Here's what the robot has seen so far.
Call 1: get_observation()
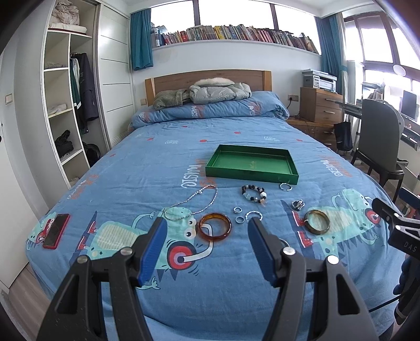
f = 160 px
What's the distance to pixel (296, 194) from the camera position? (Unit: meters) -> Relative to the camera, pixel (296, 194) sits at a depth of 0.416 metres.
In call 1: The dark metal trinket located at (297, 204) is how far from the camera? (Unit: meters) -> Relative to the camera, the dark metal trinket located at (297, 204) sits at a depth of 0.365 metres.
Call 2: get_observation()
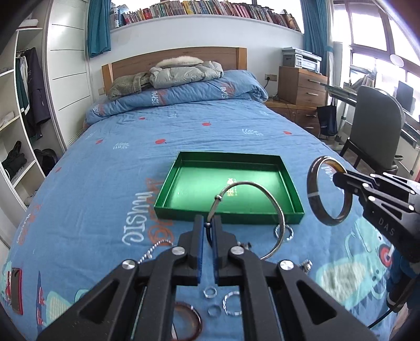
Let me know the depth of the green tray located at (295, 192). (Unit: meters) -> The camera sees the green tray located at (295, 192) at a depth of 0.321 metres.
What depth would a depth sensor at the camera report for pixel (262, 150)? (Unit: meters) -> The distance between the lens and pixel (262, 150) is 0.534 metres.
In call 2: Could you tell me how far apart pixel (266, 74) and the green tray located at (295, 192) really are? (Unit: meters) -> The Euclidean distance from pixel (266, 74) to the green tray located at (295, 192) measures 1.837 metres.
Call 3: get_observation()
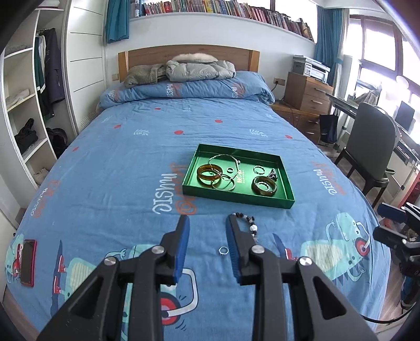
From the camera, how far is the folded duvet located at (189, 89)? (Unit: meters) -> The distance from the camera to the folded duvet located at (189, 89) is 1.169 metres.
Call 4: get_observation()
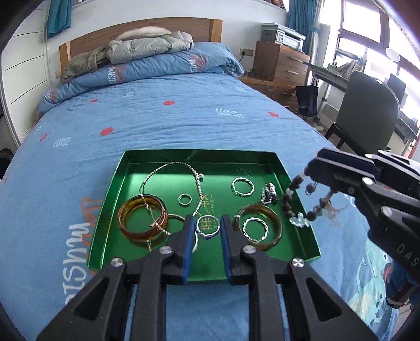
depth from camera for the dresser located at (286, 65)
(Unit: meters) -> The photo places the dresser located at (286, 65) at a depth of 1.188 metres.
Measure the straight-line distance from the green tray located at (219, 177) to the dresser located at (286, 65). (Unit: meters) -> The real-world distance between the green tray located at (219, 177) and the dresser located at (286, 65) is approximately 1.623 metres.
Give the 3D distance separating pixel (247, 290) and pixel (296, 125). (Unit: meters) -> The estimated distance from pixel (296, 125) to pixel (247, 290) is 0.553 metres.
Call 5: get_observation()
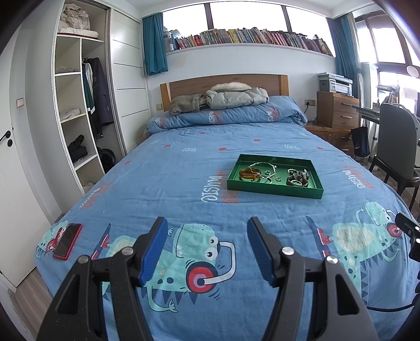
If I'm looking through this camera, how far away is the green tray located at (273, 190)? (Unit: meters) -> The estimated depth of the green tray located at (273, 190) from the camera is 0.438 metres.
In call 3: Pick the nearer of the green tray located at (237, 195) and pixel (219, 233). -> When the green tray located at (237, 195) and pixel (219, 233) are compared by distance to the camera, the closer is pixel (219, 233).
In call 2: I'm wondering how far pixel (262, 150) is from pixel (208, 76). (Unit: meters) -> Measured in 3D, the distance from pixel (208, 76) to pixel (262, 150) is 0.931 metres.
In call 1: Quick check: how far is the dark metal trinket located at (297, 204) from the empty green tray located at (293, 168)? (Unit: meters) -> The direct distance between the dark metal trinket located at (297, 204) and the empty green tray located at (293, 168) works out to 0.184 metres.
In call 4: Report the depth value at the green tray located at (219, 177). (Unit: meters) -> Measured from the camera, the green tray located at (219, 177) is 0.290 metres away.
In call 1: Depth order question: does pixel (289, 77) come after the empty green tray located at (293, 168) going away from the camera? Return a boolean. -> true
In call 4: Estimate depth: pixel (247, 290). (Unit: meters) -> From the lens, pixel (247, 290) is about 0.160 metres away.
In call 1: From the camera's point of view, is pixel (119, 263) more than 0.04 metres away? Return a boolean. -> true
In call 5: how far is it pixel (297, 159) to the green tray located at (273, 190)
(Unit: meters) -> The estimated distance from the green tray located at (273, 190) to pixel (297, 159) is 0.239 metres.
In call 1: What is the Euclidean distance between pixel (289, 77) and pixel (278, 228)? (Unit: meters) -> Pixel (289, 77) and pixel (278, 228) are 2.137 metres apart.
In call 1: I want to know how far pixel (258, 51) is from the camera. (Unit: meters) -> Pixel (258, 51) has a depth from the camera of 1.503 metres.
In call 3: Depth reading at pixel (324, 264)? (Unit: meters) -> Pixel (324, 264) is at a depth of 0.271 metres.
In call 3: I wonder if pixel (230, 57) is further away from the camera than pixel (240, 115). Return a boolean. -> true
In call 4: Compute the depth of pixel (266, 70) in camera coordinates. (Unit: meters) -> In camera coordinates, pixel (266, 70) has a depth of 1.334 metres.
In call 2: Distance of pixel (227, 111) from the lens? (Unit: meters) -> The distance from the camera to pixel (227, 111) is 0.921 metres.
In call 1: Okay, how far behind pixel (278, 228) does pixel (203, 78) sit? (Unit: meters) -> Along the optical axis, pixel (203, 78) is offset behind pixel (278, 228) by 1.348 metres.
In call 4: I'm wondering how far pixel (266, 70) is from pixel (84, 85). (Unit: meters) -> The distance separating pixel (84, 85) and pixel (266, 70) is roughly 1.643 metres.
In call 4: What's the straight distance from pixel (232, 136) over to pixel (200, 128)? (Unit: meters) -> In the real scene, pixel (232, 136) and pixel (200, 128) are separated by 0.090 metres, point to point.
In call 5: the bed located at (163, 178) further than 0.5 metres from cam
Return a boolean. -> true
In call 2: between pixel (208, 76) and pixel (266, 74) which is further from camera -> Comparing pixel (266, 74) and pixel (208, 76), the more distant object is pixel (266, 74).
